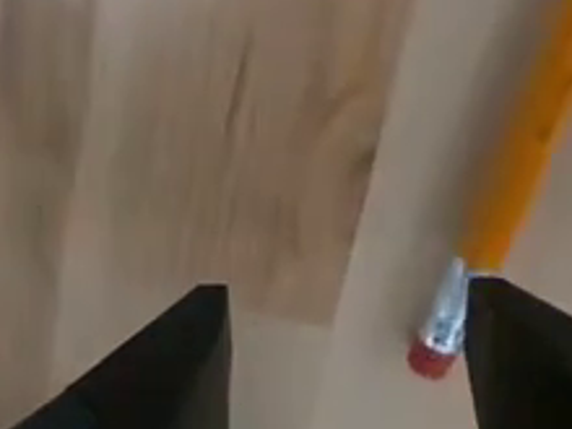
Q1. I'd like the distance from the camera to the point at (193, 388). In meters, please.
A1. Approximately 0.08 meters.

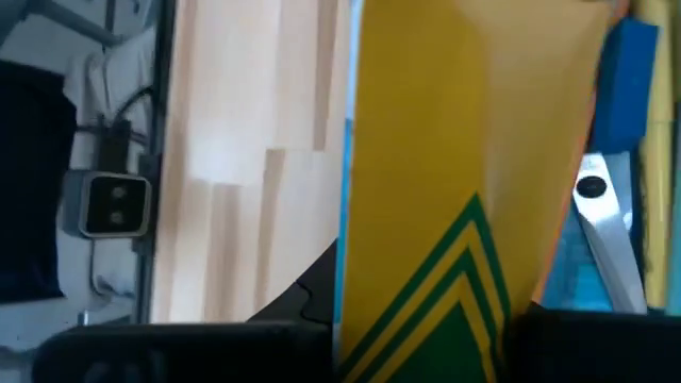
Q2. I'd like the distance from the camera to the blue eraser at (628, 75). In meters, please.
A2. Approximately 0.14 meters.

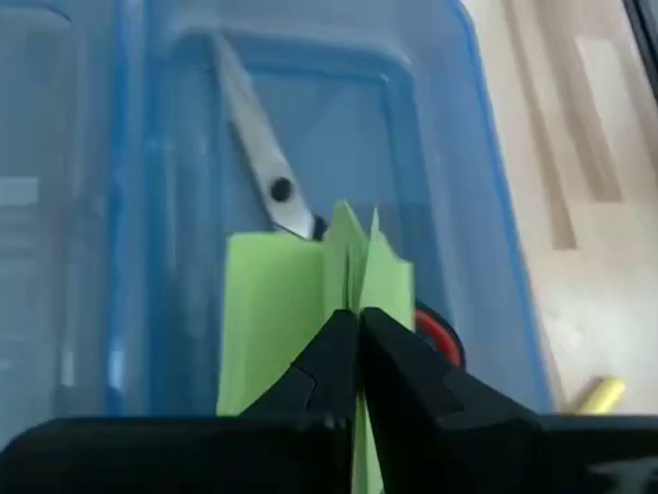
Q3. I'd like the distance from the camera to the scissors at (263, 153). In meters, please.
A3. Approximately 0.19 meters.

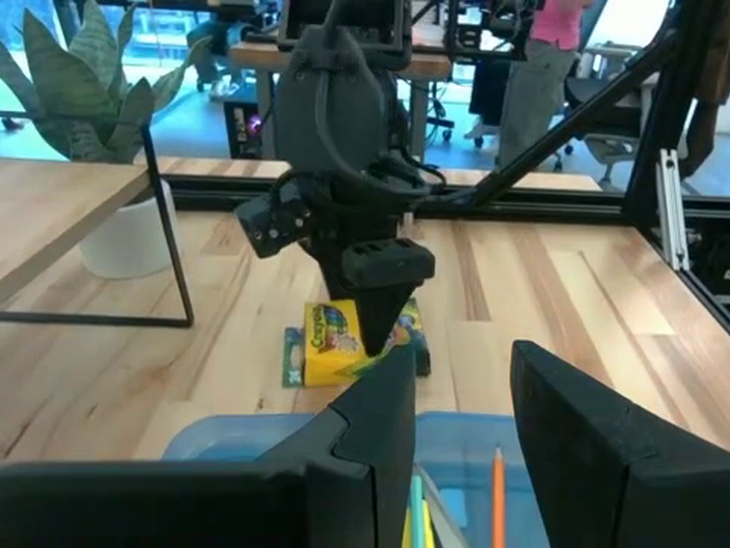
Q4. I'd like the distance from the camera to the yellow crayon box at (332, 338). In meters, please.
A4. Approximately 0.39 meters.

